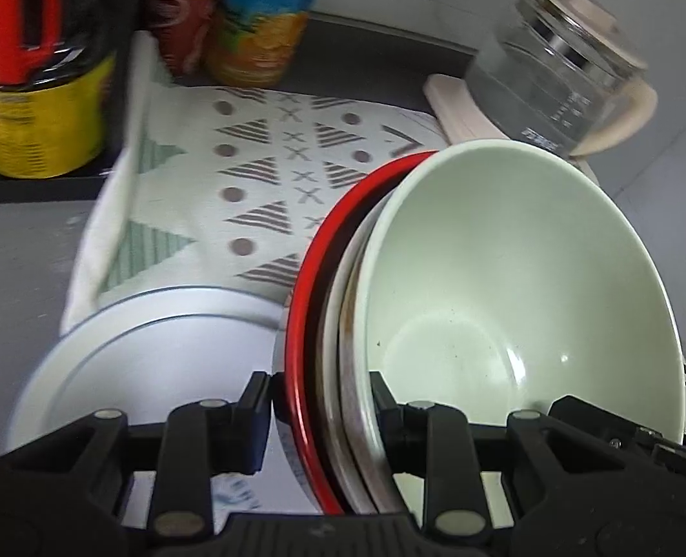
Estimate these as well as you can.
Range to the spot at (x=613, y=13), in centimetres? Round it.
52
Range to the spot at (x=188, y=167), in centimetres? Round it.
33
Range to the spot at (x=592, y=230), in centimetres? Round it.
17
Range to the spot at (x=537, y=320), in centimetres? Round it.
20
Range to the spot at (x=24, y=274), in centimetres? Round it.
25
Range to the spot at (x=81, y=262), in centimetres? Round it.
25
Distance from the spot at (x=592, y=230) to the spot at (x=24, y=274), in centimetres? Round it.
31
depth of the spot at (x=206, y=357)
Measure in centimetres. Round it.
24
